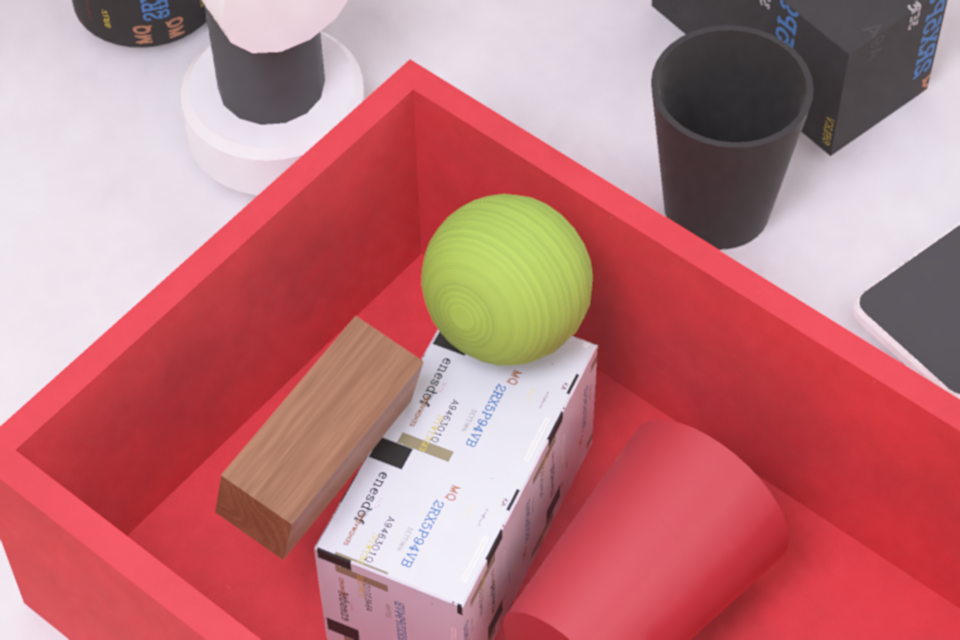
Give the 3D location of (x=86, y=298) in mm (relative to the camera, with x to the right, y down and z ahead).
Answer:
(-184, -10, 1052)

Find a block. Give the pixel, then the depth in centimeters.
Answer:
[318,437], 86.6 centimeters

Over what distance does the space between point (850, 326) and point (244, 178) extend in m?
0.294

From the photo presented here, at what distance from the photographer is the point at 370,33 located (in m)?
1.146

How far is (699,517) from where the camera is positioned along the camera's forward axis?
891mm

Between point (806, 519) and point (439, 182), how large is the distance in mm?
220

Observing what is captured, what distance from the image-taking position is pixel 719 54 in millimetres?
1037

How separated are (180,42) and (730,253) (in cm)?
30.3

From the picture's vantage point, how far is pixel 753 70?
3.411ft

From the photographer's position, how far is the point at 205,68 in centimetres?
108.7

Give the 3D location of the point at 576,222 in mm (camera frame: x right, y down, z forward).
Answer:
(41, -41, 949)

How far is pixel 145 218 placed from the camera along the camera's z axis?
107.9cm

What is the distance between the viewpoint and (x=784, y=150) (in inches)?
39.53

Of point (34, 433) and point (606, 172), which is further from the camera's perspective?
point (606, 172)

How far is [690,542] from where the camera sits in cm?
88.8

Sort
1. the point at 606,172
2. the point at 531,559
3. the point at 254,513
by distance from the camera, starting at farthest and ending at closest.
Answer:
the point at 606,172, the point at 531,559, the point at 254,513

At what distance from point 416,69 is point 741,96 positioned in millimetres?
171

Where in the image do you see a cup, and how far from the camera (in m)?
[727, 106], 1.060 m
